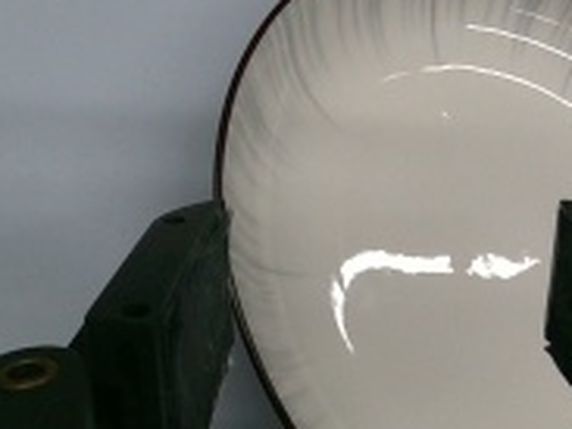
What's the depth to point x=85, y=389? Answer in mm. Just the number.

68

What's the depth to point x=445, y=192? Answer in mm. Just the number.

183

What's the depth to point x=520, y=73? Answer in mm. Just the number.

207

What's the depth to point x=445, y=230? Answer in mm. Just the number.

178

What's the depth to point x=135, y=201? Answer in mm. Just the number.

164

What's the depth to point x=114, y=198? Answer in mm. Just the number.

163

